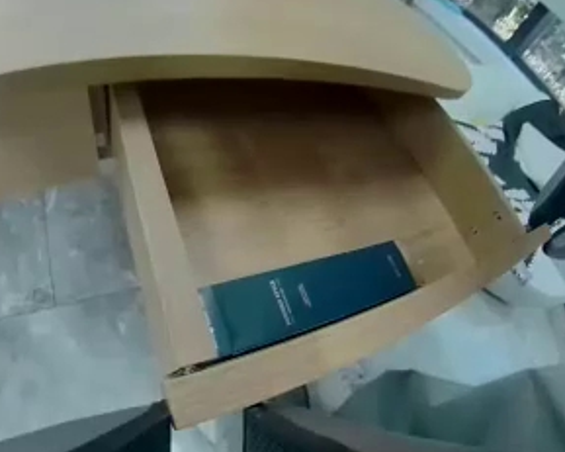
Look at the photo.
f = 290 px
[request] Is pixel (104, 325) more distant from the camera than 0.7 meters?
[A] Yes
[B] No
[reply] [B]
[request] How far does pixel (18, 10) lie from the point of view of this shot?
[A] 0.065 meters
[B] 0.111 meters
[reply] [B]
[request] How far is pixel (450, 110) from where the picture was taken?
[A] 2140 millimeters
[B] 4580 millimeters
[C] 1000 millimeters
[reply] [C]
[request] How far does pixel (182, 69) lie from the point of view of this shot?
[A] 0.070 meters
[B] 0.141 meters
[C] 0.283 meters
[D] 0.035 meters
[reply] [B]
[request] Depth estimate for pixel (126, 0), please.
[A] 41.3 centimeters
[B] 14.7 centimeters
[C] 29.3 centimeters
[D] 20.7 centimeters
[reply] [B]
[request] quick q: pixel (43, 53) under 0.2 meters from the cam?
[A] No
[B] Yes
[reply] [B]
